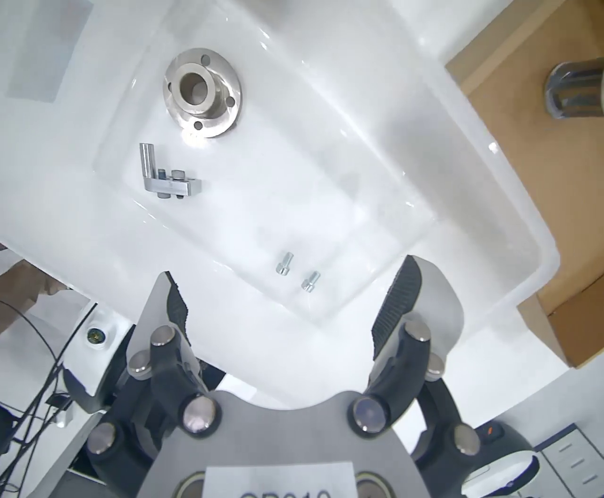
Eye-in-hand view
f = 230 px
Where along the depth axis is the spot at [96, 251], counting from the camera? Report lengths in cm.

22.6 cm

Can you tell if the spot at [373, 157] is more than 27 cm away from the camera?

no

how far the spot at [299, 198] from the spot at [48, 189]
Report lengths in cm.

23.7 cm

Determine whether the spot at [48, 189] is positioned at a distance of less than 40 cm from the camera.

yes

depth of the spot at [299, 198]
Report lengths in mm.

209 mm

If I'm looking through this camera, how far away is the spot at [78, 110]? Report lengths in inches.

6.8 in

